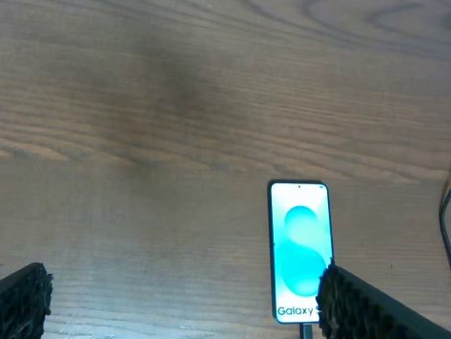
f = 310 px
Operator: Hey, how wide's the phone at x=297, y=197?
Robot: I'd estimate 3.0 in.
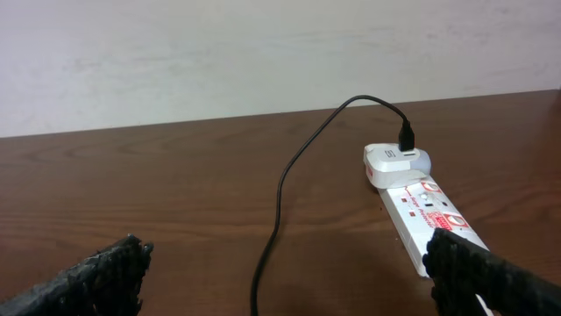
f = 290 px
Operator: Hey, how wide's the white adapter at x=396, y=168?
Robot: I'd estimate 2.0 in.
